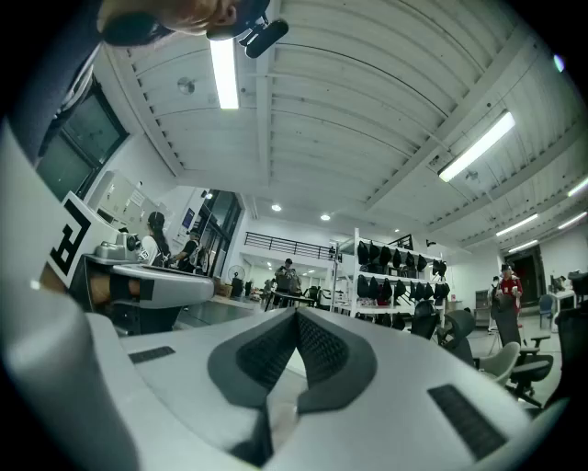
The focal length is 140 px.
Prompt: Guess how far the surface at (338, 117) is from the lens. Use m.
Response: 1.230 metres

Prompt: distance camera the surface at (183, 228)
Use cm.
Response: 276.5 centimetres

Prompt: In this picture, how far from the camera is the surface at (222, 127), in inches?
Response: 57.9 inches

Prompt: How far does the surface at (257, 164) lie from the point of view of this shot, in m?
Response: 2.084 metres

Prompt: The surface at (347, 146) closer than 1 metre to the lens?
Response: no

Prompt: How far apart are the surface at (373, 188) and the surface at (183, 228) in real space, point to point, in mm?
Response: 4122 millimetres

